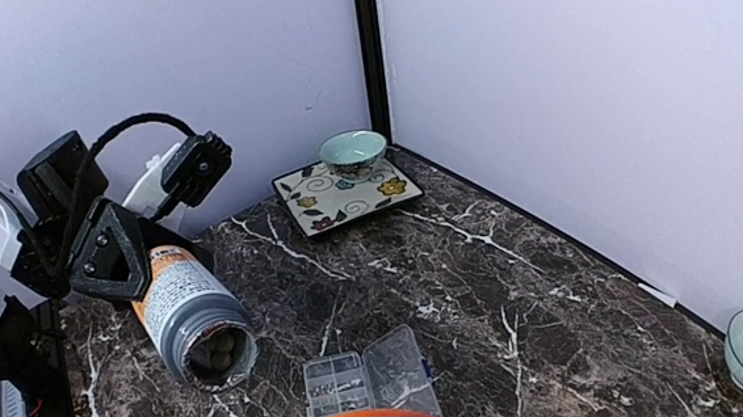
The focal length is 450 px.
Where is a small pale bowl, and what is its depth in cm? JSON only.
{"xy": [349, 154], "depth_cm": 78.6}
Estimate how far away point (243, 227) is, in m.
0.74
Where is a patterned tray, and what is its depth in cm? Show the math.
Location: (323, 202)
Opposite edges: (288, 209), (398, 168)
Size in pixels = sqrt((398 - 288)**2 + (209 - 168)**2) = 117 px
True size ~ 20.6 cm
Depth = focal length * true size / size in pixels = 450 * 20.6 / 117 = 79.2 cm
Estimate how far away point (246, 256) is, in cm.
67.9
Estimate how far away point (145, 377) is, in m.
0.52
